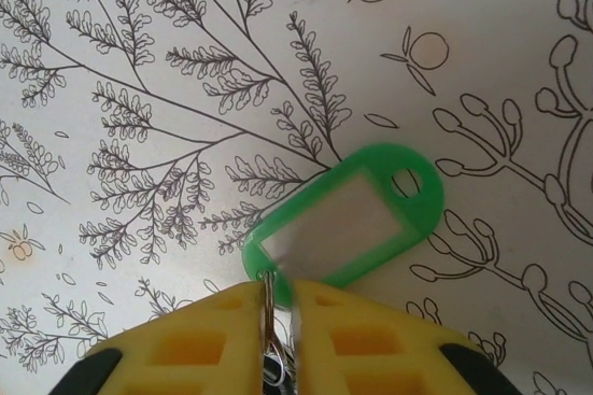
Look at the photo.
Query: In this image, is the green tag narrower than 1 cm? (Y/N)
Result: N
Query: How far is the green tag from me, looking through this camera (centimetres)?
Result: 9 cm
